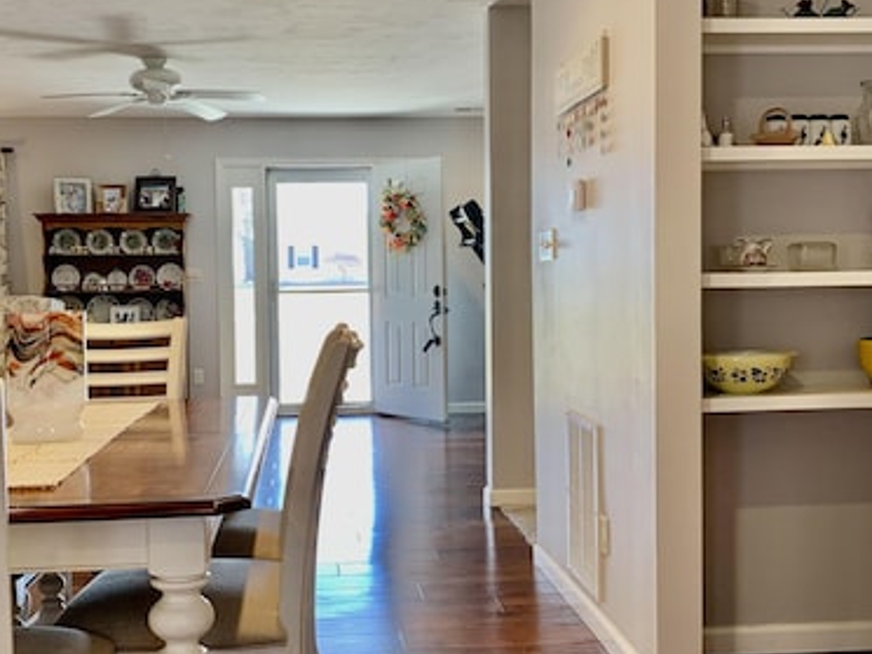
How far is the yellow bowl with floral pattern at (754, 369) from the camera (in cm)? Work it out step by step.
Edges: (702, 372), (789, 372)
True size ≈ 23.1 cm
Apparent size = 789 - 702 = 87 px
Focal length ≈ 1030 px
Distance = focal length * true size / apparent size = 1030 * 23.1 / 87 = 273.5 cm
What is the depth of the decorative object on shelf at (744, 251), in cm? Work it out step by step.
Edges: (716, 252), (772, 252)
True size ≈ 15.2 cm
Apparent size = 772 - 716 = 56 px
Distance = focal length * true size / apparent size = 1030 * 15.2 / 56 = 279.6 cm
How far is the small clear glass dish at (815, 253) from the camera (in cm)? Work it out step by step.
Edges: (786, 255), (837, 255)
True size ≈ 14.2 cm
Apparent size = 837 - 786 = 51 px
Distance = focal length * true size / apparent size = 1030 * 14.2 / 51 = 286.8 cm
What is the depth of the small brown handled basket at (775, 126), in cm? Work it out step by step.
Edges: (752, 137), (798, 136)
True size ≈ 12.5 cm
Apparent size = sqrt((798 - 752)^2 + (137 - 136)^2) = 46 px
Distance = focal length * true size / apparent size = 1030 * 12.5 / 46 = 279.9 cm
